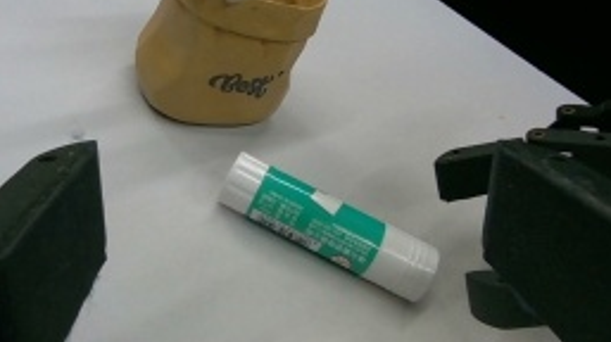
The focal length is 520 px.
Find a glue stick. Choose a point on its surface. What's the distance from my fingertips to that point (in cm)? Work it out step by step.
Where the fingertips would meet: at (297, 167), depth ≈ 11.4 cm
Glue stick: at (329, 226), depth ≈ 21.8 cm
Ahead = object depth - fingertip depth = 21.8 - 11.4 = 10.4 cm
Right of the fingertips ≈ 2.2 cm
Down from the fingertips ≈ 3.2 cm
Total distance = √(ahead² + right² + down²) = √(10.4² + 2.2² + 3.2²) = 11.1 cm
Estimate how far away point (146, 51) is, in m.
0.26
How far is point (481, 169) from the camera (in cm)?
23.0
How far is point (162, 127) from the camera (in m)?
0.26
